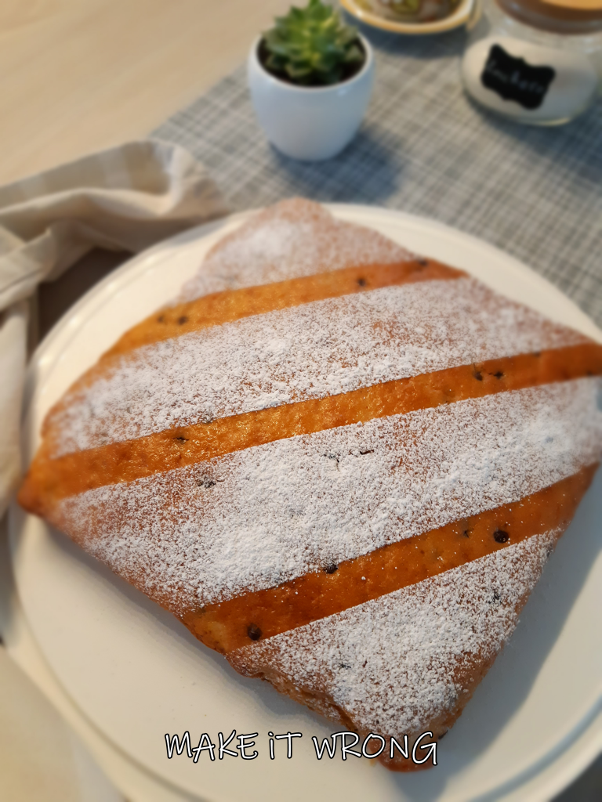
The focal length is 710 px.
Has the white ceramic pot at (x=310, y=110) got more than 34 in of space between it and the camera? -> nope
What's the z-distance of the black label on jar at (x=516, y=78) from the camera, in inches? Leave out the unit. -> 18.5
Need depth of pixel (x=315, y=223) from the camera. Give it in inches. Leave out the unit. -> 14.6
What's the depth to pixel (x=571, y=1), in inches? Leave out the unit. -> 15.9
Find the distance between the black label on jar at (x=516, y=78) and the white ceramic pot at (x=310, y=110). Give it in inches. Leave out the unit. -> 5.9
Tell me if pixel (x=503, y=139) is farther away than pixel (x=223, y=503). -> yep
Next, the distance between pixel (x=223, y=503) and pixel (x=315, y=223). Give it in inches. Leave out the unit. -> 6.3
